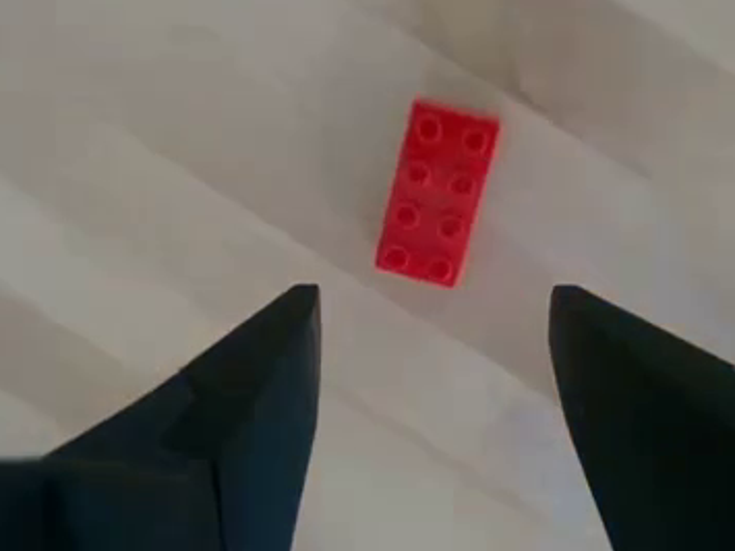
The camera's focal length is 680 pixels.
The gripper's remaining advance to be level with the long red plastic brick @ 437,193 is 0.14m.
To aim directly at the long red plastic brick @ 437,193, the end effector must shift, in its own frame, down.
